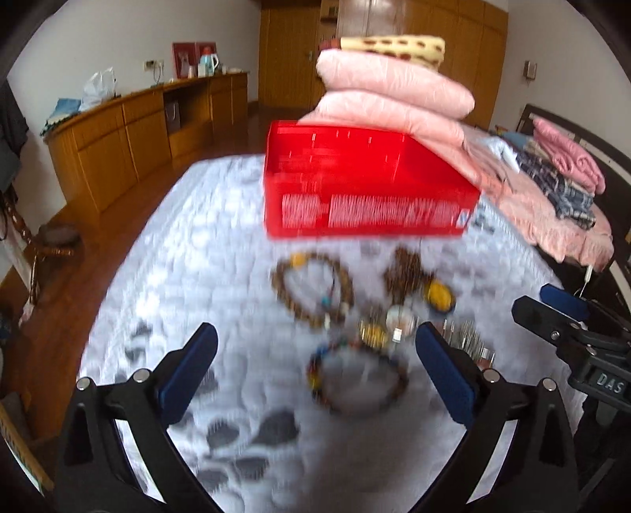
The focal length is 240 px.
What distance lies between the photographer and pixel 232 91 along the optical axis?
6.426 ft

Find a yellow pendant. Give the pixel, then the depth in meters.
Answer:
[437,294], 0.196 meters

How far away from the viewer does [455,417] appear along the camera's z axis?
0.062m

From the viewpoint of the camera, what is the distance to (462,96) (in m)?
0.672

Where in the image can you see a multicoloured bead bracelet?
[357, 378]

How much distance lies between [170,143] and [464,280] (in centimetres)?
193.9

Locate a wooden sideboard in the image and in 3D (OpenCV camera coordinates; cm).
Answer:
[130, 130], at (-114.3, -79.3, 99.3)

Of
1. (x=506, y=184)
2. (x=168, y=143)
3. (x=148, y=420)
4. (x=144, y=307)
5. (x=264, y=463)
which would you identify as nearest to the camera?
(x=148, y=420)

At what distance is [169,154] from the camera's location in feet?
4.745

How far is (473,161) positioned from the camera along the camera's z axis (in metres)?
0.750

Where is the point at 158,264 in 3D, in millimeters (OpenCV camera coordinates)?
(-157, 5, 203)

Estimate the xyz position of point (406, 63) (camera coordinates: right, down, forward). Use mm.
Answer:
(351, -768, 672)

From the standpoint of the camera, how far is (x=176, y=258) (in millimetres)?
211

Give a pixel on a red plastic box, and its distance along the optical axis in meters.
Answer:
(366, 185), 0.206 meters

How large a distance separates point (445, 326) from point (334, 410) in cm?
10.8

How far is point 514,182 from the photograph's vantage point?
682 mm

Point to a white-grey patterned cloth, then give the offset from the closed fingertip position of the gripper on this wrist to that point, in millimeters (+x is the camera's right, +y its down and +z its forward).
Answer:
(189,253), offset (-126, -41, 87)

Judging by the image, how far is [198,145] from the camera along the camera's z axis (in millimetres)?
1674

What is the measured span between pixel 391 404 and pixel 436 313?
3.57 inches

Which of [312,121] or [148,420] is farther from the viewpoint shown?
[312,121]

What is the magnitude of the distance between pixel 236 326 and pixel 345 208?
0.140m

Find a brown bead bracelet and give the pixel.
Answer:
(311, 287)

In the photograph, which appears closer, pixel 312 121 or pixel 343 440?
pixel 343 440
